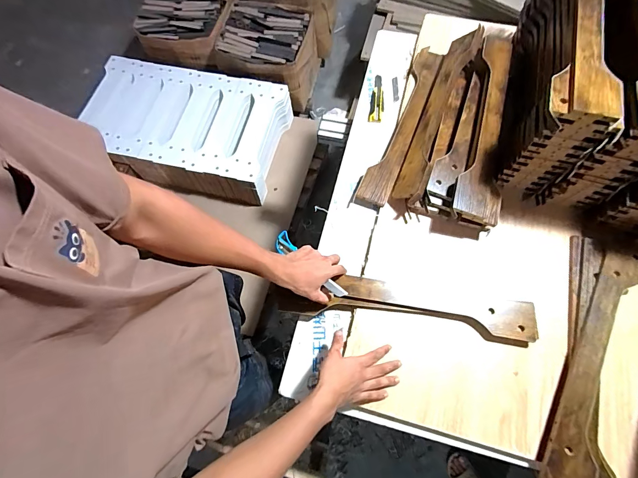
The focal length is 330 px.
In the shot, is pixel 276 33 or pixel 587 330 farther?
pixel 276 33

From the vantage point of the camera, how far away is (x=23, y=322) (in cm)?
23.1

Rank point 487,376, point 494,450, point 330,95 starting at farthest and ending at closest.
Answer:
point 330,95 > point 487,376 > point 494,450

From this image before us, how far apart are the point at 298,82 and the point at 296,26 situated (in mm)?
255

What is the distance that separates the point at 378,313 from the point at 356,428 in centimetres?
80.2

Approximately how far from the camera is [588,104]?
58.1 cm

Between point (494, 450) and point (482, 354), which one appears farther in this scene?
point (482, 354)

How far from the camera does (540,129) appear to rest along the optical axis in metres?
0.64

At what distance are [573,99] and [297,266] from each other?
1.954 ft

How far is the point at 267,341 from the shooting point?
57.02 inches

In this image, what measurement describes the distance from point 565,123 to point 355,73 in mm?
1656

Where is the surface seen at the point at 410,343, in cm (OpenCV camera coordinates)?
(20.5, 23.3, 72.7)

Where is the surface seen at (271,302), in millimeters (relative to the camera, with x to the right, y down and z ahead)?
(-197, 263, 1346)

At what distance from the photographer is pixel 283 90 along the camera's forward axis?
5.023 ft

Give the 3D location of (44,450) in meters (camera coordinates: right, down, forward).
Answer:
(-0.201, 0.155, 0.238)

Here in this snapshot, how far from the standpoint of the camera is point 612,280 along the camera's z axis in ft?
2.30

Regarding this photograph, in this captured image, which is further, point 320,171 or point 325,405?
point 320,171

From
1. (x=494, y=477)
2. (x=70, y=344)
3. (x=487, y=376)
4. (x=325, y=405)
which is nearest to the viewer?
(x=70, y=344)

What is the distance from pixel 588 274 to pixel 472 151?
0.38m

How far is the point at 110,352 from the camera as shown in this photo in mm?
329

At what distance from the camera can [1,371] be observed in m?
0.21

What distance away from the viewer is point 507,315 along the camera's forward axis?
2.274ft

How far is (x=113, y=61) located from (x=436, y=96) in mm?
1614
